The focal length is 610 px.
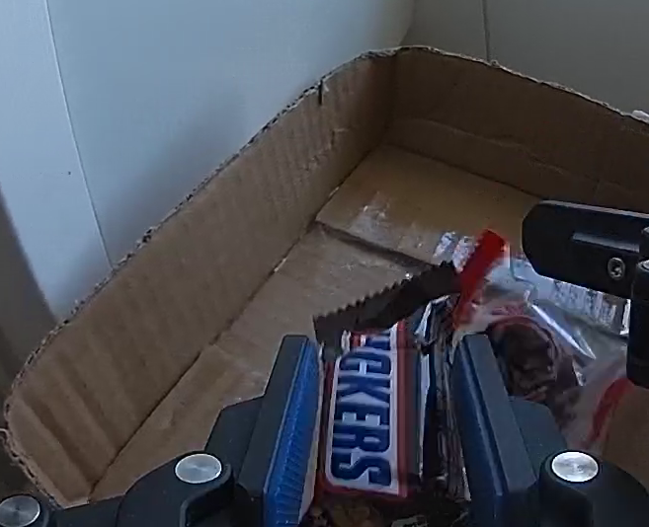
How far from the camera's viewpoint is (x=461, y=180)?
30.9cm

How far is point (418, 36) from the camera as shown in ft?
2.399

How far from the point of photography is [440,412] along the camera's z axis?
0.369 ft

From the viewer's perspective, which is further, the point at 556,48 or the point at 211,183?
the point at 556,48

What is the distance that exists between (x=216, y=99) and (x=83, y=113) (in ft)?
0.341

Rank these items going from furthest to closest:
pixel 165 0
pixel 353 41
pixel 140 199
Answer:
pixel 353 41 → pixel 140 199 → pixel 165 0

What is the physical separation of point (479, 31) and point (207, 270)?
59.9cm

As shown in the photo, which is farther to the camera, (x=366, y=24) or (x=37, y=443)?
(x=366, y=24)

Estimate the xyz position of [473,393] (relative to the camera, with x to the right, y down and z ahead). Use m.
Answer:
(0.026, 0.023, 0.103)

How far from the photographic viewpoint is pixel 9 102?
0.460 ft

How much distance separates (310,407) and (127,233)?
5.94 inches

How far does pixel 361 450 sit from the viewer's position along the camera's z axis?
106mm

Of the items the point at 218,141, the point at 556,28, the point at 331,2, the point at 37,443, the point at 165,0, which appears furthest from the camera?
the point at 556,28

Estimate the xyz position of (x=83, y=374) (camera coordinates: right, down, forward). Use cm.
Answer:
(-7.4, 3.5, 17.5)

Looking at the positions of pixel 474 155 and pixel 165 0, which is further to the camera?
pixel 474 155

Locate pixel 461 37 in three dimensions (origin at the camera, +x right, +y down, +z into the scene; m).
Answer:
(0.169, -0.280, 0.707)

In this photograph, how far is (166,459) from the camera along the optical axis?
19.8 cm

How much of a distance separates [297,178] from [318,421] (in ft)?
0.542

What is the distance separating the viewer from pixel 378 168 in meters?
0.311

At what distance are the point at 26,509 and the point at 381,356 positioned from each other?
0.072m

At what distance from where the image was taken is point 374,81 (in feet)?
0.969

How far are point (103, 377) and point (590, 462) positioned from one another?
151 mm

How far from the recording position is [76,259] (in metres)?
0.192
